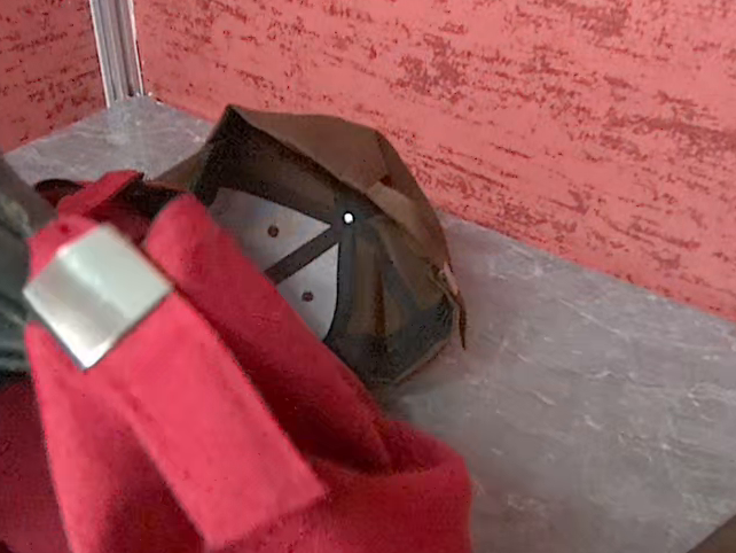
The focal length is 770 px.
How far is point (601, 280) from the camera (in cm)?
60.9
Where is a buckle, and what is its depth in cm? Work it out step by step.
Pixel: (95, 293)
Edges: (50, 332), (139, 249)
Apparent size = sqrt((139 - 50)**2 + (332 - 249)**2) = 122 px
Physical size ~ 1.8 cm
Distance from the camera = focal length * physical size / apparent size = 770 * 1.8 / 122 = 11.4 cm
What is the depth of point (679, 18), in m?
0.51
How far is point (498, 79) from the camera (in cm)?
61.8
